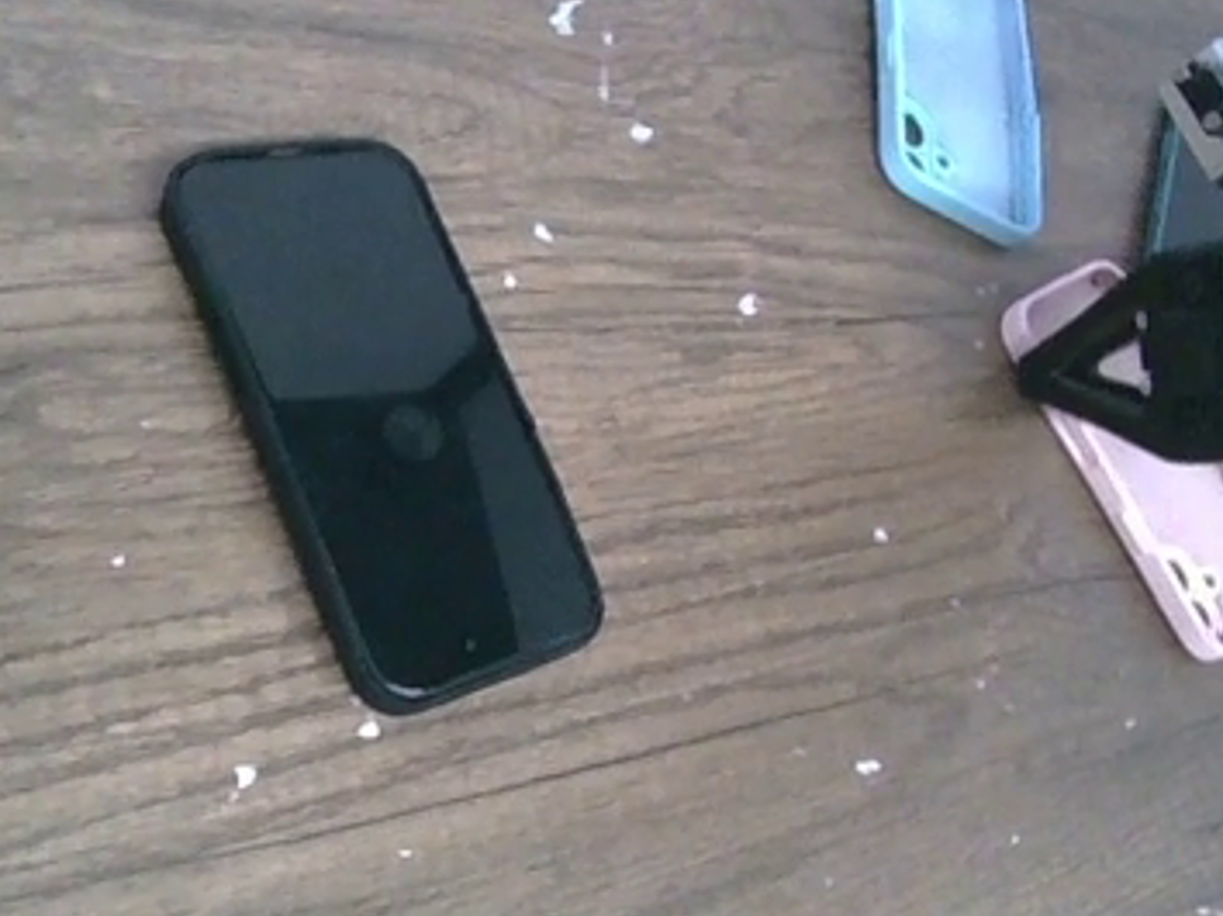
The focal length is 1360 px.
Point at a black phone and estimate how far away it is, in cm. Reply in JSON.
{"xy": [395, 437], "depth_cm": 34.5}
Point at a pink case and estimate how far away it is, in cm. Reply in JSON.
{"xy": [1200, 534], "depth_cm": 52.3}
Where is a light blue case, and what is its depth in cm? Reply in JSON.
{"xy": [955, 67], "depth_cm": 53.8}
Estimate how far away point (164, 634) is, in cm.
30.9
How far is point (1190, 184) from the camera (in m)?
0.60
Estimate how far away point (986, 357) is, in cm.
49.4
